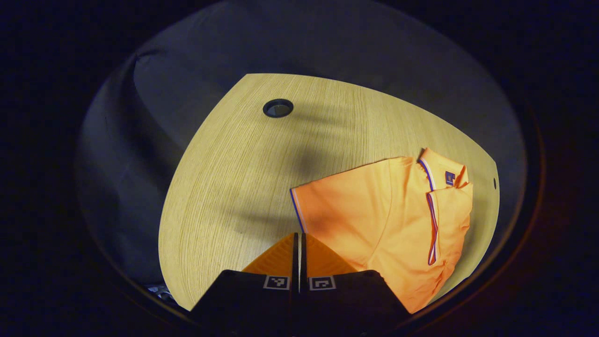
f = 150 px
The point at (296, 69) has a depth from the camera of 28.1cm.
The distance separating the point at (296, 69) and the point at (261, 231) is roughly 38.8cm.
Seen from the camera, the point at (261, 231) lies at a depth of 18.3cm.
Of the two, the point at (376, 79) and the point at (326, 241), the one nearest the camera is the point at (326, 241).
